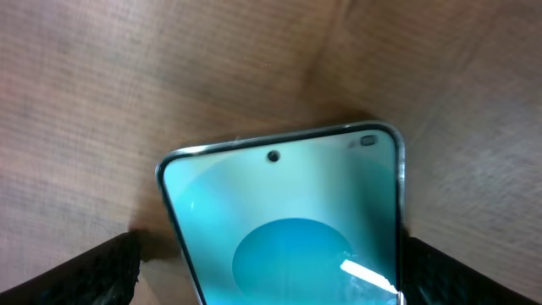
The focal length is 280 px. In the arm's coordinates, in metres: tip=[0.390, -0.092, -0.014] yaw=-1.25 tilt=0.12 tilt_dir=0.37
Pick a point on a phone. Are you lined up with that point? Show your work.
Phone: pixel (283, 202)
Going straight down, the gripper lands at: (268, 250)
Error right in the picture ≈ 0.005 m
Error up in the picture ≈ 0.021 m
Picture right, in the arm's axes = (cos(yaw), sin(yaw)) = (cos(-1.25), sin(-1.25)) = (0.315, -0.949)
Picture up, in the arm's axes = (-sin(yaw), cos(yaw)) = (0.949, 0.315)
Move = error right × picture right + error up × picture up = 0.005 × (0.315, -0.949) + 0.021 × (0.949, 0.315) = (0.022, 0.002) m
Goal = tip + move = (0.390, -0.092) + (0.022, 0.002) = (0.412, -0.090) m
Distance to move = √(0.022² + 0.002²) = 0.022 m
Lined up (within 0.02 m)? 0.022 ≥ 0.02, so no
